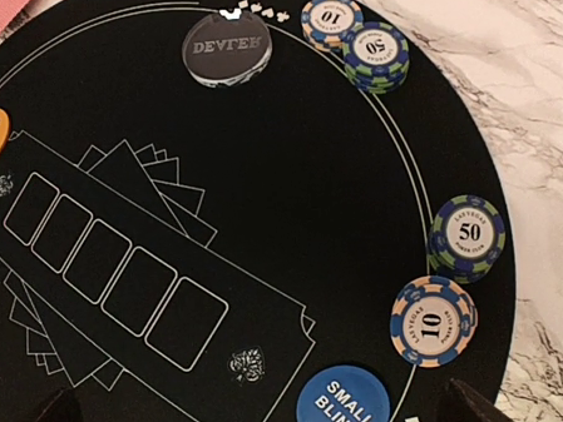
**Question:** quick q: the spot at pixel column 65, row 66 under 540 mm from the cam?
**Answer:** Yes.

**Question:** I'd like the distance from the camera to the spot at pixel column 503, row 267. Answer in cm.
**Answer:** Approx. 21.7 cm.

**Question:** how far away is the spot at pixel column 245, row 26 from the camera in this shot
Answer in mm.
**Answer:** Approx. 271 mm.

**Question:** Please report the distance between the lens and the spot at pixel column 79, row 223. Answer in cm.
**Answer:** Approx. 25.8 cm.

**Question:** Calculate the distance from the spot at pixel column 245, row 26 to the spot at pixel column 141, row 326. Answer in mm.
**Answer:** Approx. 202 mm.

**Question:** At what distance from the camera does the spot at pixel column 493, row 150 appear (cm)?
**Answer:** Approx. 23.7 cm.

